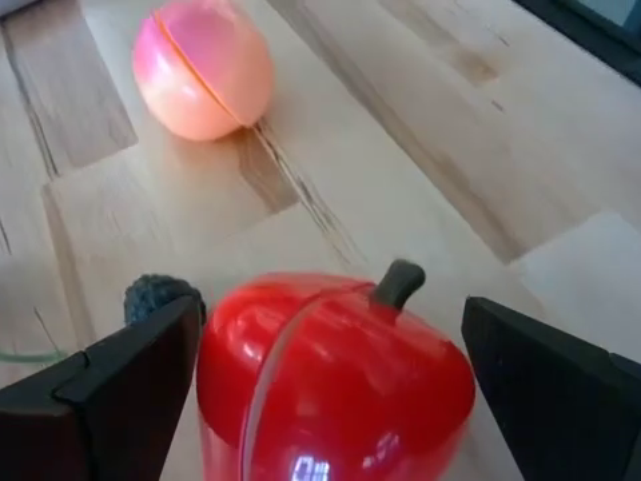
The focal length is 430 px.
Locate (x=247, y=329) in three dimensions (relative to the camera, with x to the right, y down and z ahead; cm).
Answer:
(-1.4, 1.7, 8.3)

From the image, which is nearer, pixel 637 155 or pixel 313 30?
pixel 637 155

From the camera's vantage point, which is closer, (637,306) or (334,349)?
(334,349)

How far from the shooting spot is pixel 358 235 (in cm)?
14.6

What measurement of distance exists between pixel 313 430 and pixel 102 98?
18.1cm

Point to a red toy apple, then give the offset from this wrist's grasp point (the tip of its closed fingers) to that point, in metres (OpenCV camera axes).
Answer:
(326,374), offset (-0.004, 0.004, -0.033)

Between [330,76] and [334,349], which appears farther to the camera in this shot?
[330,76]

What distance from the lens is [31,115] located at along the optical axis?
18.9 centimetres

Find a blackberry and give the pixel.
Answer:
(155,297)

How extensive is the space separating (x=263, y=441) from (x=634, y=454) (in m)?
0.057

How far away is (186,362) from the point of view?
0.305 feet

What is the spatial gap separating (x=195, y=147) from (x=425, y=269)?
10.1cm

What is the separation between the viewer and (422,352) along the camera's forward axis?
0.082m

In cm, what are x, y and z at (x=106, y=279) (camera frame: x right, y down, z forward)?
(-7.3, 1.3, 14.4)

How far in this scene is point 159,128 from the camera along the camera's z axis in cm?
17.9

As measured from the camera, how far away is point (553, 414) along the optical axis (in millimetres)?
77

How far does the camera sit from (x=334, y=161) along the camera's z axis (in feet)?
0.534

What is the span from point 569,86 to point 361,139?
0.085m

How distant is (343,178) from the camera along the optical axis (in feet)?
0.520
